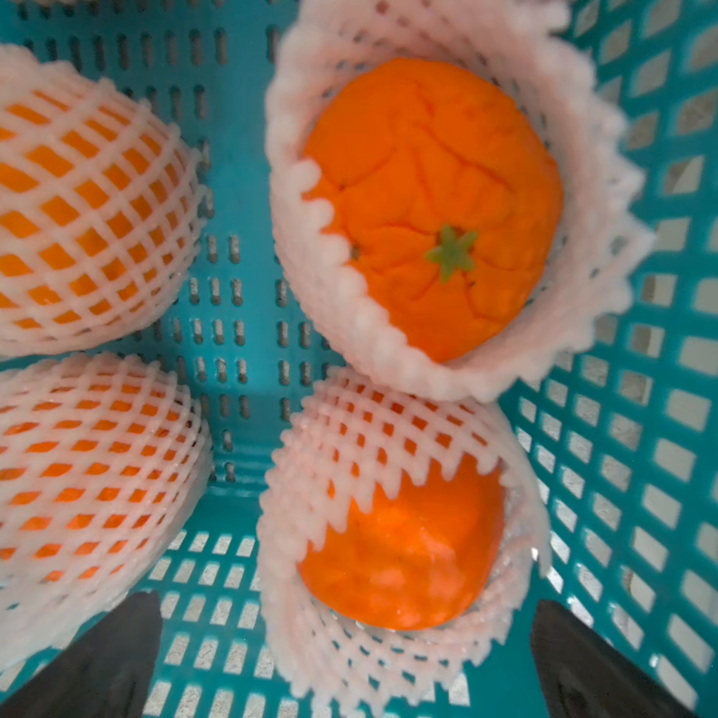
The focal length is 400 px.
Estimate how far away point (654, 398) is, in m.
0.09
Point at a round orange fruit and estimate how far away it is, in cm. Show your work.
Location: (441, 183)
Edges: (364, 75), (517, 314)
Size in the image = √((517 − 364)² + (314 − 75)²) = 284 px
True size ≈ 5.8 cm
Depth = focal length × true size ÷ size in the image = 400 × 5.8 ÷ 284 = 8.2 cm
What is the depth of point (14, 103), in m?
0.09
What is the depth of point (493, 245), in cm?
8.4
